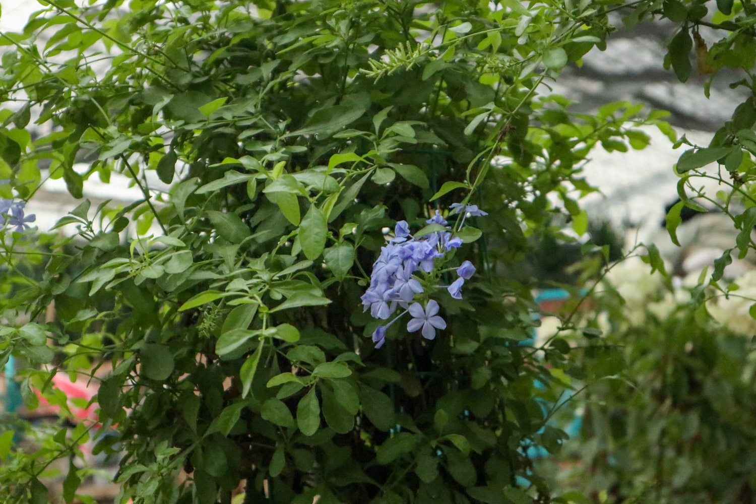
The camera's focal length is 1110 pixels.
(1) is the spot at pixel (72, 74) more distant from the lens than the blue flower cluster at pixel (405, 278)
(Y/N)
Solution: Y
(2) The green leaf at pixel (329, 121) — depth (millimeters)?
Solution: 853 mm
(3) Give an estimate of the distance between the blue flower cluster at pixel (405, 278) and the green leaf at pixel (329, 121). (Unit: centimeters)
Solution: 17.2 cm
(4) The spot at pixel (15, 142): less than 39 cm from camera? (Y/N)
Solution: N
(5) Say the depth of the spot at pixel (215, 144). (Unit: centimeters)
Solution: 91.7 cm
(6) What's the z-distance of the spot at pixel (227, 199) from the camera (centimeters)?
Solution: 95.8 cm
